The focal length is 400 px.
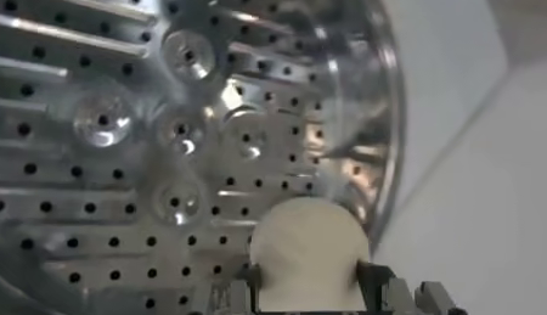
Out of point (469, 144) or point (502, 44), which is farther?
point (502, 44)

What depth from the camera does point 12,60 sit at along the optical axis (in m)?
0.24

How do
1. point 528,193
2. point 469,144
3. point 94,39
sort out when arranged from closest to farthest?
point 94,39
point 528,193
point 469,144

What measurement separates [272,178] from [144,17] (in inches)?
5.82

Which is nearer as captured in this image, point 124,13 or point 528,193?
point 124,13

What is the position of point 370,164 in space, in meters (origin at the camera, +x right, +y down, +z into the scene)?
(0.078, 0.006, 0.319)

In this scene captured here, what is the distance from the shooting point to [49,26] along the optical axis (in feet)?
0.81

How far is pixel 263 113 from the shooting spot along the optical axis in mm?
321

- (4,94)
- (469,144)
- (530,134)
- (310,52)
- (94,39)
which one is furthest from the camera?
(469,144)

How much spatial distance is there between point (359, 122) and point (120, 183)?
0.19m

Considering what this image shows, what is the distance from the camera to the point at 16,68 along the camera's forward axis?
240 millimetres

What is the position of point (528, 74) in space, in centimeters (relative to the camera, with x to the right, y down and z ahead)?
(44.5, -14.4, 68.3)

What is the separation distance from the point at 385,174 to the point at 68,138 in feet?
0.73

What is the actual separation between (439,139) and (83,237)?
1.788 ft

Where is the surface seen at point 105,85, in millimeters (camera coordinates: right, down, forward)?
(-107, -45, 264)

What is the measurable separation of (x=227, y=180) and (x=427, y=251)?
32.7 centimetres

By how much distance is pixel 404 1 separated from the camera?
0.58 metres

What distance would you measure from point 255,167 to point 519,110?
517 mm

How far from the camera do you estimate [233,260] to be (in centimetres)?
31.4

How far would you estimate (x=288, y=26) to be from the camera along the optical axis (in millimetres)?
330

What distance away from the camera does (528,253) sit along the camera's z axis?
432mm

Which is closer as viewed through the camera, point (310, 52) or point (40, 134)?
point (40, 134)

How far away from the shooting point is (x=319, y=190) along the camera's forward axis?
0.34m
